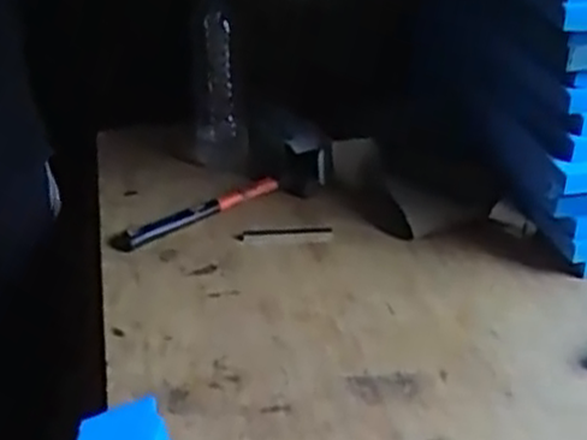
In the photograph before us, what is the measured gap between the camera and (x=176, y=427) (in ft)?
2.661

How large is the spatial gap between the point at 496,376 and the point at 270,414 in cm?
22.8

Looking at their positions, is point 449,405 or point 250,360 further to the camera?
point 250,360

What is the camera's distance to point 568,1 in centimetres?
86.2

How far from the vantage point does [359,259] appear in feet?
3.508

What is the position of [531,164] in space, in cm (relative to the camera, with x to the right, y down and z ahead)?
(28.1, -6.6, 102.1)

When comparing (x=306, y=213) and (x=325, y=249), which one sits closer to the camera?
(x=325, y=249)

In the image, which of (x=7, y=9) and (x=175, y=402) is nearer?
(x=175, y=402)

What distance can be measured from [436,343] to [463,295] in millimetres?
106

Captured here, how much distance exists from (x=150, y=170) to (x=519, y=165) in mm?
556

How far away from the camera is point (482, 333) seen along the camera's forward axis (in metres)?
0.933

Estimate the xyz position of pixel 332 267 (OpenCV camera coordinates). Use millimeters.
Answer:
(49, 59, 1075)

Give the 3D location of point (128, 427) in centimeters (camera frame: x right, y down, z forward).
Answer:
(-14.8, 18.6, 78.1)

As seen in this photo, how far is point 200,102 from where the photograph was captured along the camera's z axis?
1249mm

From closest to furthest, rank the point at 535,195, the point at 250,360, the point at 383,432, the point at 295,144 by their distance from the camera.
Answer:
1. the point at 383,432
2. the point at 250,360
3. the point at 535,195
4. the point at 295,144

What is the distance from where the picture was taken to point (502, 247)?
1.083 meters

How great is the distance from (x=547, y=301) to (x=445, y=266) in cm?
13.2

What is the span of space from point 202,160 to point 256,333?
414mm

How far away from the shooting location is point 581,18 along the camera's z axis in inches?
34.78

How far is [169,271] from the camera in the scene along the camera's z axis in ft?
3.479

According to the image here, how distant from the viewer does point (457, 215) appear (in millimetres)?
1115

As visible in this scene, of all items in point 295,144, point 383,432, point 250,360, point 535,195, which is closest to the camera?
point 383,432

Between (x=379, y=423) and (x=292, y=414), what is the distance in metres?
0.083
